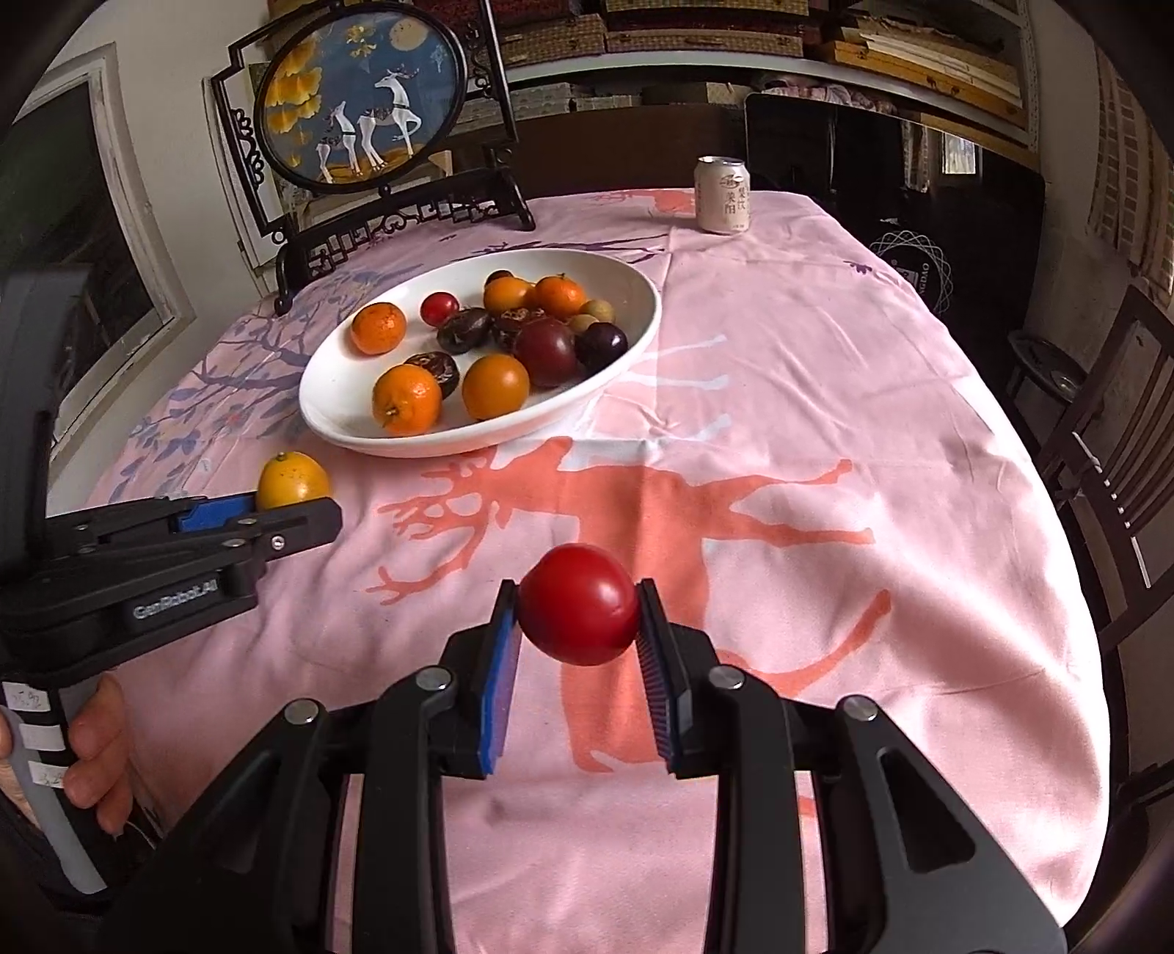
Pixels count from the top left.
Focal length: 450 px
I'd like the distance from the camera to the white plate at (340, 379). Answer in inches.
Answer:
11.9 inches
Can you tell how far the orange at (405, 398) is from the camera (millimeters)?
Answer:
226 millimeters
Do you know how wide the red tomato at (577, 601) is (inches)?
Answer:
1.2 inches
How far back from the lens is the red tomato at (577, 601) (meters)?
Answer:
0.103 meters
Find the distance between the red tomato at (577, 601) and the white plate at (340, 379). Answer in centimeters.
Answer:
28.8 centimeters
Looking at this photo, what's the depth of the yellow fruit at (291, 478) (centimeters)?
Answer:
15.5 centimeters
